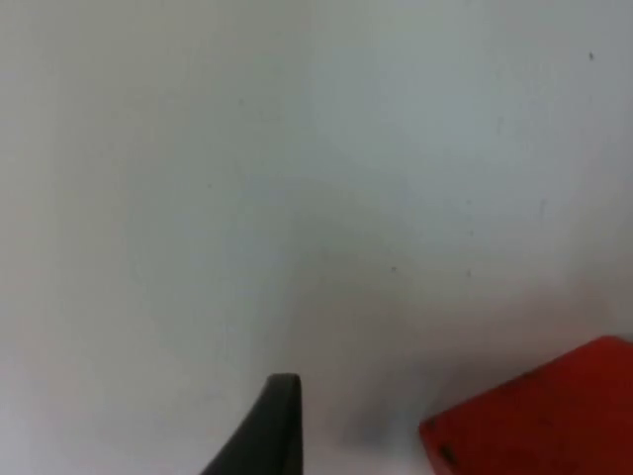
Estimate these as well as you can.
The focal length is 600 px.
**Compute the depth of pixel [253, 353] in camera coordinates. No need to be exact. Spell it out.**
Five inches

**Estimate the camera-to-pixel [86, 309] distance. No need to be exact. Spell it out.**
Five inches

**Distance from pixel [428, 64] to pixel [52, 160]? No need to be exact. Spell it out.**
Three inches

